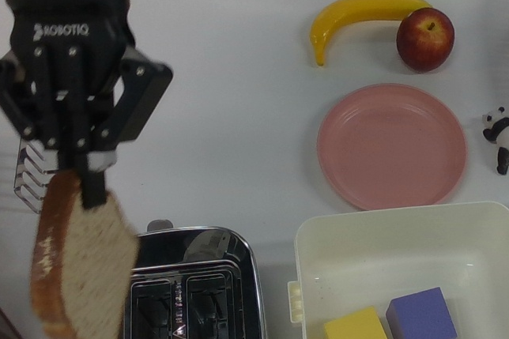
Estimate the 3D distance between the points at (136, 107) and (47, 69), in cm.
6.2
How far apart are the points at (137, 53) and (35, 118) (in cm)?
9.6
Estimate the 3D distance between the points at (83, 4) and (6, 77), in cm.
8.3
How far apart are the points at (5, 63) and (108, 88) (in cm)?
7.4
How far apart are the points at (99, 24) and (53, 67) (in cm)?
4.3
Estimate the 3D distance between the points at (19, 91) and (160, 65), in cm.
10.2
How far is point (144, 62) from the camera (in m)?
0.434
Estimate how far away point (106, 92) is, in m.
0.452
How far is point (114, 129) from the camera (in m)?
0.439
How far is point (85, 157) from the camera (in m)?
0.454
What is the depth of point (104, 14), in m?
0.431
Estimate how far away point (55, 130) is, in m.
0.452
